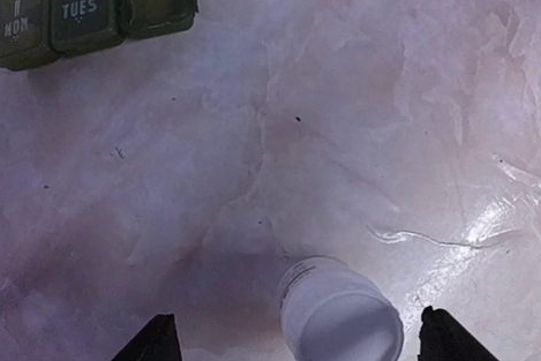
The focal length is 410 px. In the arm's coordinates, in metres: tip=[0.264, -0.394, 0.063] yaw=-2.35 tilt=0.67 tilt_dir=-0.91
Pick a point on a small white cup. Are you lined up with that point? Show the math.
Small white cup: pixel (339, 325)
Spot straight below the gripper: (300, 333)
Gap right in the picture ≈ 0.010 m
Gap up in the picture ≈ 0.003 m
Picture right, in the arm's axes = (cos(yaw), sin(yaw)) = (cos(-2.35), sin(-2.35)) = (-0.703, -0.711)
Picture up, in the arm's axes = (-sin(yaw), cos(yaw)) = (0.711, -0.703)
Move = gap right × picture right + gap up × picture up = 0.010 × (-0.703, -0.711) + 0.003 × (0.711, -0.703) = (-0.005, -0.009) m
Goal = tip + move = (0.264, -0.394) + (-0.005, -0.009) = (0.259, -0.403) m
Length of the move = √((-0.005)² + (-0.009)²) = 0.010 m
Lined up (within 0.02 m)? 0.010 < 0.02, so yes
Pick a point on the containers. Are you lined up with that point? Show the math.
Containers: pixel (90, 4)
Spot straight below the gripper: (300, 333)
Gap right in the picture ≈ -0.075 m
Gap up in the picture ≈ 0.109 m
Picture right, in the arm's axes = (cos(yaw), sin(yaw)) = (cos(-2.35), sin(-2.35)) = (-0.703, -0.711)
Picture up, in the arm's axes = (-sin(yaw), cos(yaw)) = (0.711, -0.703)
Move = gap right × picture right + gap up × picture up = -0.075 × (-0.703, -0.711) + 0.109 × (0.711, -0.703) = (0.130, -0.023) m
Goal = tip + move = (0.264, -0.394) + (0.130, -0.023) = (0.394, -0.417) m
Length of the move = √(0.130² + (-0.023)²) = 0.132 m
Lined up (within 0.02 m)? 0.132 ≥ 0.02, so no
